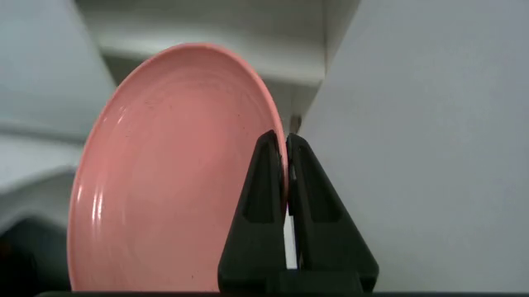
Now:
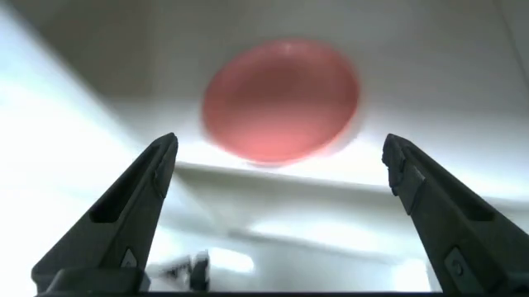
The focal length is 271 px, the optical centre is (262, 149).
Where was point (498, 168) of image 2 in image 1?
[297, 61]
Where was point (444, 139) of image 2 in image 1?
[276, 47]
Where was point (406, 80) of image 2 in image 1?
[263, 17]
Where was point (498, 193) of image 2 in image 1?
[295, 71]
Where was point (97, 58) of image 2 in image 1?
out of view
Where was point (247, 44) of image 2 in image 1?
out of view
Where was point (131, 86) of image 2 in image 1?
out of view
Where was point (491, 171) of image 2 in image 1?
[294, 62]
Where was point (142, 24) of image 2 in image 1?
out of view
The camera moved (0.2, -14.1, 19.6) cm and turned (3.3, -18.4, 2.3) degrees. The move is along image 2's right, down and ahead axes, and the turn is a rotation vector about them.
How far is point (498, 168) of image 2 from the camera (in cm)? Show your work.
In image 1: (297, 61)
Lens distortion: small
Without the rotation = (297, 61) rotated by (-3.3, 18.4, -2.3) degrees = (387, 67)
Disparity in x = 387 - 498 = -111 px
Pixels from centre = 387 - 262 = 125 px
Depth = (focal length * move right - pixels from centre * move ahead) / disparity = (271 * 0.2 - 125 * 19.6) / (-111) = (54.2 - 2450) / (-111) = -2395.8 / (-111) = 21.6 cm
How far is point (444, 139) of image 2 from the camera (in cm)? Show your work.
In image 1: (276, 47)
Lens distortion: small
Without the rotation = (276, 47) rotated by (-3.3, 18.4, -2.3) degrees = (363, 56)
Disparity in y = 56 - 139 = -83 px
Pixels from centre = 56 - 149 = -93 px
Depth = (focal length * move down - pixels from centre * move ahead) / disparity = (271 * (-14.1) - (-93) * 19.6) / (-83) = (-3821.1 - (-1822.8)) / (-83) = -1998.3 / (-83) = 24.1 cm
